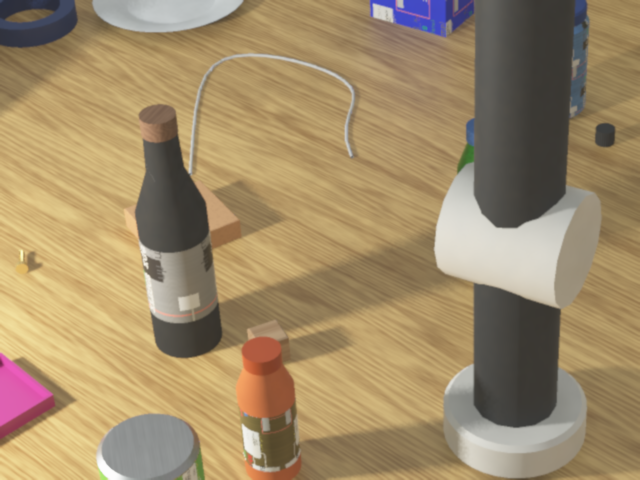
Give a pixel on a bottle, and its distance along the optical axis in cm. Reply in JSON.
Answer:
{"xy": [268, 412], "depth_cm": 117.3}

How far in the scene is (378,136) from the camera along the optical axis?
1.612 meters

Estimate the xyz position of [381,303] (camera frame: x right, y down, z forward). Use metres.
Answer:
(0.055, 0.057, 1.392)

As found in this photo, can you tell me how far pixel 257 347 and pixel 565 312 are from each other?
1.087 feet

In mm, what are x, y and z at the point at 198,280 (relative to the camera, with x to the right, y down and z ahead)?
(-102, 34, 1304)

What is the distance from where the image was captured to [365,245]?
1.463 m

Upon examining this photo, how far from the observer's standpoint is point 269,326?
1.333 m

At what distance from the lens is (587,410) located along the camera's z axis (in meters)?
1.266

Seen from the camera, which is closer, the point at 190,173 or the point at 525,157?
the point at 525,157

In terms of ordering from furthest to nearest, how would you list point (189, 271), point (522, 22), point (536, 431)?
point (189, 271) > point (536, 431) > point (522, 22)

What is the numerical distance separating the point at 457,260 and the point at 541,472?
0.653 feet

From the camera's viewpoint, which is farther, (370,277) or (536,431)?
(370,277)

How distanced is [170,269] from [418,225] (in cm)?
29.5

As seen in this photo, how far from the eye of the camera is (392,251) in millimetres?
1453

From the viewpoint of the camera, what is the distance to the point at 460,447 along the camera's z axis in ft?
3.992

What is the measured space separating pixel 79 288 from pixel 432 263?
1.073ft

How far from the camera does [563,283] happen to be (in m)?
1.103

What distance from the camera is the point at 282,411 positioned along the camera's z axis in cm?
117.8
